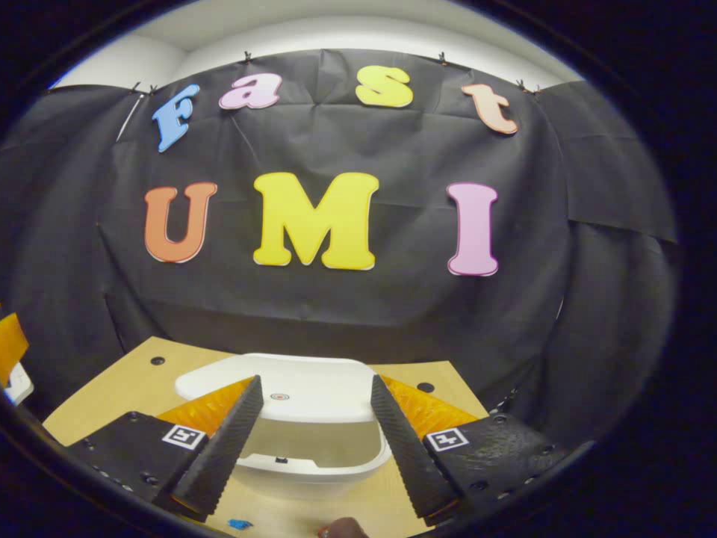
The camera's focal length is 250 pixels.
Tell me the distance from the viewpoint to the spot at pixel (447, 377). Around 66.0 cm.
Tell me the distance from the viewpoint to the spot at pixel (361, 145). Around 61.0 cm.
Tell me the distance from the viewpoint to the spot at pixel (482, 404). Around 75.1 cm.
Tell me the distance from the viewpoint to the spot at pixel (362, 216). Around 63.2 cm.
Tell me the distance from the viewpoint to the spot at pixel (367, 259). Around 64.9 cm.
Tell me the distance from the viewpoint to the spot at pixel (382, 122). Around 59.8 cm.
